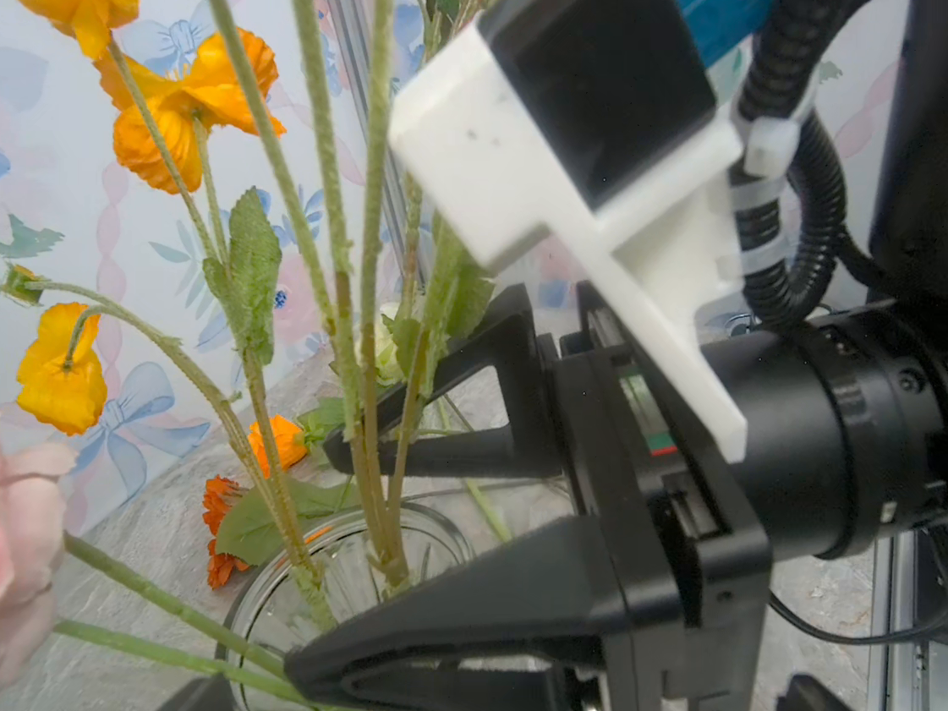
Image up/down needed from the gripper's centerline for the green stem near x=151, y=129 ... up
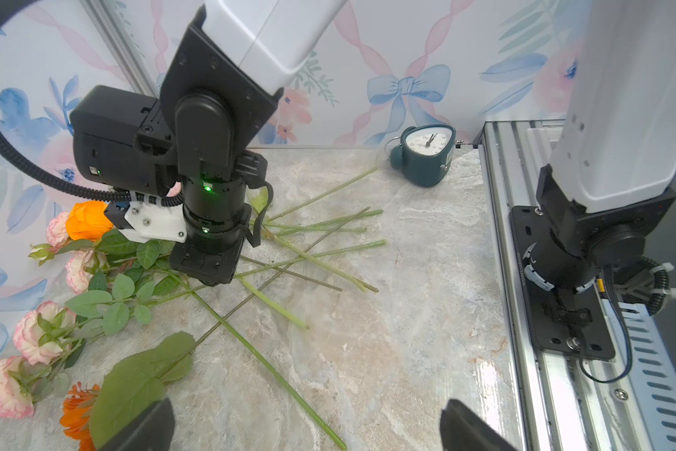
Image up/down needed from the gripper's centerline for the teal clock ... up
